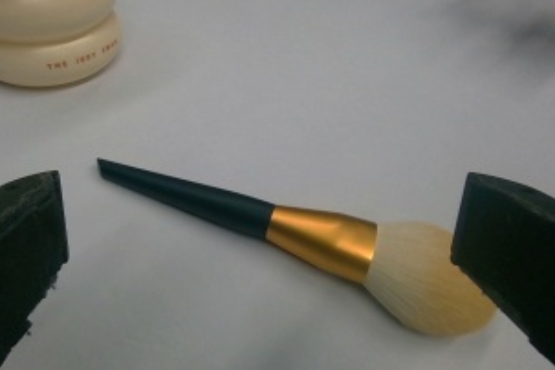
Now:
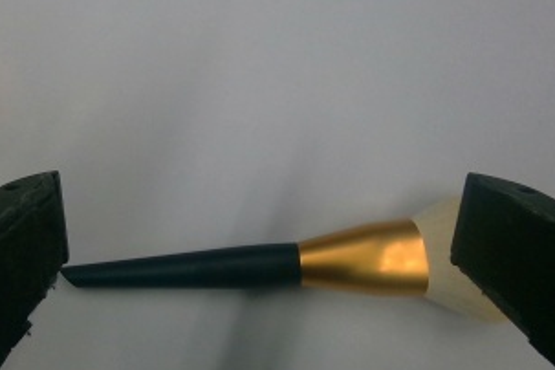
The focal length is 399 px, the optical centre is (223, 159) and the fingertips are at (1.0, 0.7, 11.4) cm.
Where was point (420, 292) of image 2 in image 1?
[361, 277]
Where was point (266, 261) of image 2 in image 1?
[246, 204]
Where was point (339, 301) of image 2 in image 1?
[293, 263]
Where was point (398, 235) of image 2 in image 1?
[357, 227]
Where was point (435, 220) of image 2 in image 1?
[395, 232]
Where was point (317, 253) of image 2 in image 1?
[287, 217]
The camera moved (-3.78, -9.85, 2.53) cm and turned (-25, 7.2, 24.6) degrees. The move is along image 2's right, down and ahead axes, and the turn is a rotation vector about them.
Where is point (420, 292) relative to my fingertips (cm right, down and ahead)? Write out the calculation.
Same point in image 1: (361, 277)
Lens distortion: small
Without the rotation = (361, 277) rotated by (25, -7.2, -24.6) degrees = (306, 48)
Parallax in y = 48 − 292 = -244 px
Pixels from centre = 48 − 159 = -111 px
Depth = (focal length × move down − pixels from centre × move ahead) / parallax = (399 × (-9.85) − (-111) × 2.53) / (-244) = (-3930.15 − (-280.83)) / (-244) = -3649.32 / (-244) = 15.0 cm
Right of the camera = (x − centre x) × depth / focal length = (420 − 223) × 15.0 / 399 = 7.4 cm
Down from the camera = (y − centre y) × depth / focal length = (292 − 159) × 15.0 / 399 = 5.0 cm
From the fingertips = (right, down, depth) − fingertips = (7.4, 5.0, 15.0) − (1.0, 0.7, 11.4) = (6.4, 4.3, 3.6) cm
Between the fingers? no
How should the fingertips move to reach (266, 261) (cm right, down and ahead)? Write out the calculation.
Same point in image 1: (246, 204)
Lens distortion: small
Without the rotation = (246, 204) rotated by (25, -7.2, -24.6) degrees = (175, 27)
Parallax in y = 27 − 261 = -234 px
Pixels from centre = 27 − 159 = -132 px
Depth = (focal length × move down − pixels from centre × move ahead) / parallax = (399 × (-9.85) − (-132) × 2.53) / (-234) = (-3930.15 − (-333.96)) / (-234) = -3596.19 / (-234) = 15.4 cm
Right of the camera = (x − centre x) × depth / focal length = (266 − 223) × 15.4 / 399 = 1.7 cm
Down from the camera = (y − centre y) × depth / focal length = (261 − 159) × 15.4 / 399 = 3.9 cm
From the fingertips = (right, down, depth) − fingertips = (1.7, 3.9, 15.4) − (1.0, 0.7, 11.4) = (0.7, 3.2, 4.0) cm
Between the fingers? no
